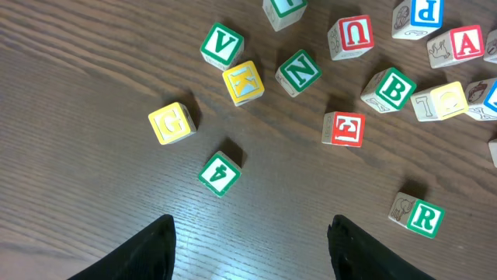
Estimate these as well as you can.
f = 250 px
- Were the yellow block at pixel <447, 94> moved across to the gripper's other side, would it appear right of the gripper in the image?
= no
- If the photo is flipped horizontally, on which side of the yellow cube at pixel <242, 78> would the yellow block at pixel <447, 94> appear: left or right?
= left
- If the photo were flipped upside down, which of the green cube at pixel <220, 174> or the yellow block at pixel <447, 94> would end up nearer the top edge?
= the green cube
